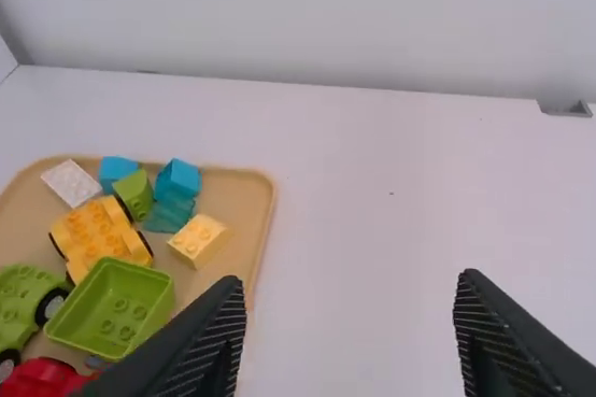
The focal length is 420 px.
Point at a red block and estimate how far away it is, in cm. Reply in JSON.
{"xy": [38, 380], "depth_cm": 27.3}
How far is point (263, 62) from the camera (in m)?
0.58
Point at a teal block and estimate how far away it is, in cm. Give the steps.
Pixel: (167, 211)
Edges: (149, 216), (192, 216)
Size in pixels = 192 - 149 = 43 px
True size ≈ 4.1 cm
Depth = focal length · true size / size in pixels = 420 · 4.1 / 43 = 40.0 cm
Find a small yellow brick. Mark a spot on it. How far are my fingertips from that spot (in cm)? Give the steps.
Where the fingertips would meet: pixel (351, 295), depth ≈ 9.5 cm
Small yellow brick: pixel (196, 239), depth ≈ 36.3 cm
Forward = object depth - fingertip depth = 36.3 - 9.5 = 26.8 cm
Right of the fingertips ≈ -13.3 cm
Down from the fingertips ≈ 4.9 cm
Straight-line distance = √(forward² + right² + down²) = √(26.8² + (-13.3)² + 4.9²) = 30.3 cm
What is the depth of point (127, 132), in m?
0.49
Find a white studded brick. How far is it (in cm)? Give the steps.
Pixel: (71, 184)
Edges: (58, 196), (83, 170)
Size in pixels = √((83 - 58)² + (196 - 170)²) = 36 px
True size ≈ 3.3 cm
Depth = focal length · true size / size in pixels = 420 · 3.3 / 36 = 38.5 cm
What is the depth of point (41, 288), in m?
0.32
